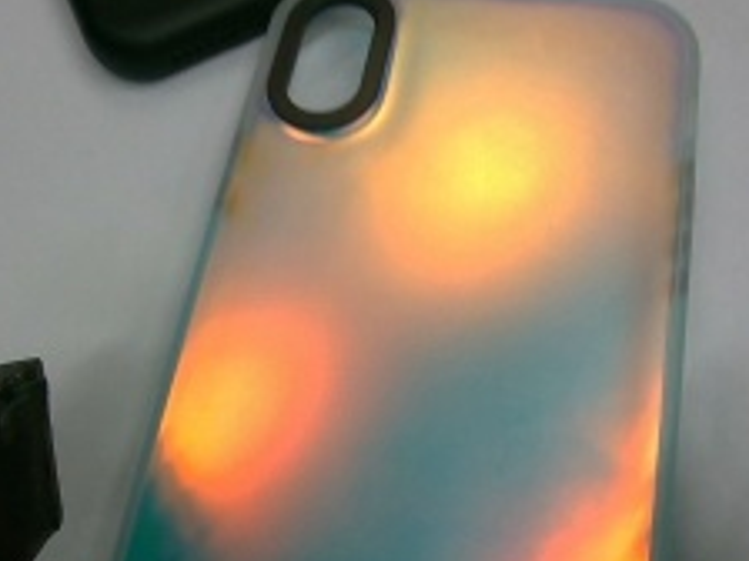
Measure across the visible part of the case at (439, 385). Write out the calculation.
Actual span ≈ 8.0 cm
Edge pixels: (170, 365), (677, 403)
Apparent span = sqrt((677 - 170)^2 + (403 - 365)^2) = 508 px
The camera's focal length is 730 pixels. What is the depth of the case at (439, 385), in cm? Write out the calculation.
Depth = focal length * actual span / apparent span = 730 * 8.0 / 508 = 11.5 cm
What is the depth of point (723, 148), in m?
0.126
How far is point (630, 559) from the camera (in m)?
0.103
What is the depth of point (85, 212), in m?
0.133
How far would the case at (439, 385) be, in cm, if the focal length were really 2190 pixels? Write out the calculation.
Depth = focal length * actual span / apparent span = 2190 * 8.0 / 508 = 34.5 cm
